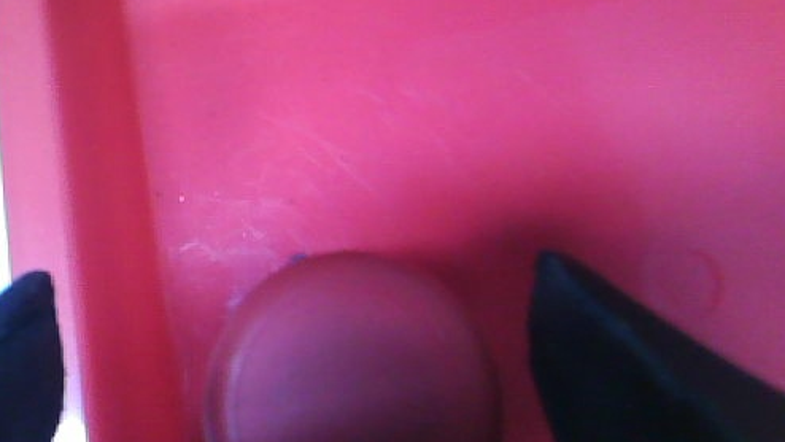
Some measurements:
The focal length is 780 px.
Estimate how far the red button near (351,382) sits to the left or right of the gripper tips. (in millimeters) 5 millimeters right.
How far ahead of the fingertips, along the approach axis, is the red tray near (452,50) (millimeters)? 85 millimeters.
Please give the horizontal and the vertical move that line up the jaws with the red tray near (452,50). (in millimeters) 36 millimeters right, 18 millimeters up.
